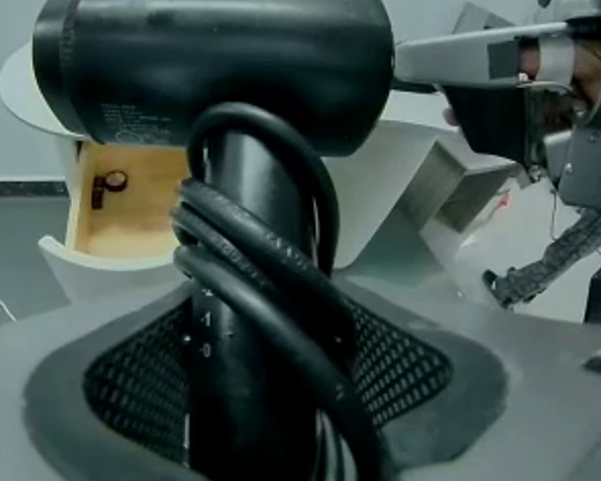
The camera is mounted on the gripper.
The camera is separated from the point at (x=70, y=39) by seventy-five millimetres.
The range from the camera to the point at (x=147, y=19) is seventy-eight millimetres.
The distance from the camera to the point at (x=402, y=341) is eighty-five millimetres.
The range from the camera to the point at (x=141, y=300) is ninety-four millimetres.
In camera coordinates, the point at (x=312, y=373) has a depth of ninety-six millimetres.
